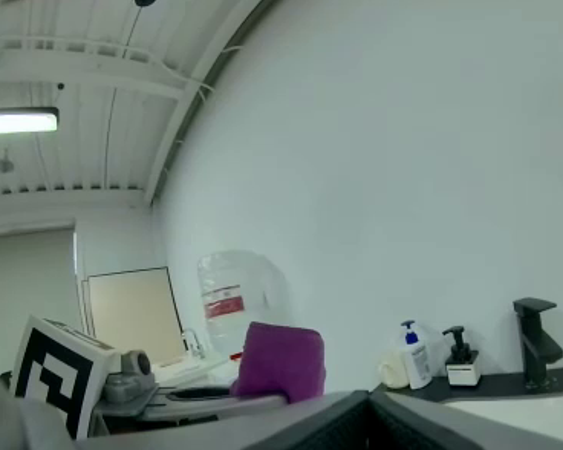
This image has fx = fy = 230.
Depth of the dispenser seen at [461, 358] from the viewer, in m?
0.342 m

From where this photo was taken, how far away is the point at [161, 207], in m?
3.064 m

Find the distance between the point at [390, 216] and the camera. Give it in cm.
57.8 cm

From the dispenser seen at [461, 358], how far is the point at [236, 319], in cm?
80.6 cm

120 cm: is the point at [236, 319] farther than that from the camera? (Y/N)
N

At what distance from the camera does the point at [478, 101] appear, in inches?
16.1 in

